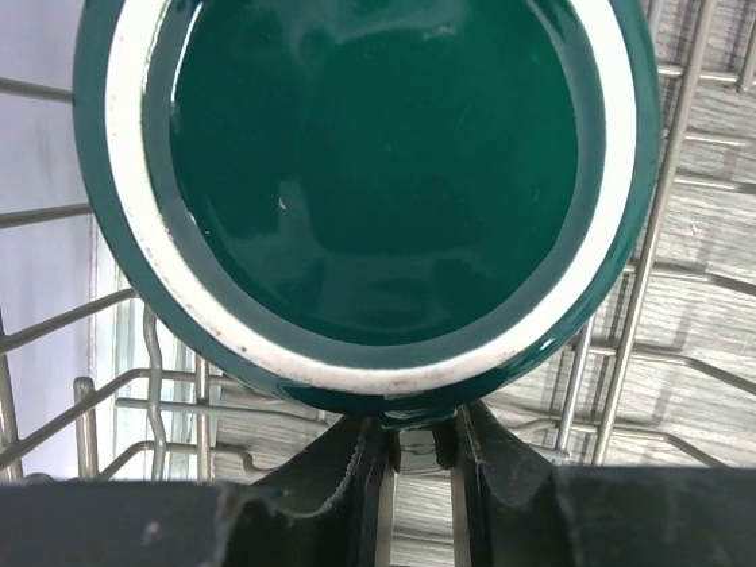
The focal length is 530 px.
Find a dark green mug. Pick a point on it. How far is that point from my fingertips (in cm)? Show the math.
Where the fingertips would meet: at (421, 392), depth ≈ 14.9 cm
Dark green mug: at (373, 201), depth ≈ 10.6 cm
Forward = object depth − fingertip depth = 10.6 − 14.9 = -4.3 cm
Right of the fingertips ≈ -0.9 cm
Down from the fingertips ≈ -4.3 cm
Straight-line distance = √(forward² + right² + down²) = √((-4.3)² + (-0.9)² + (-4.3)²) = 6.1 cm
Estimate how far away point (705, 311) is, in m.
0.176
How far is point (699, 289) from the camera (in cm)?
17.4
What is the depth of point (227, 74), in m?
0.097
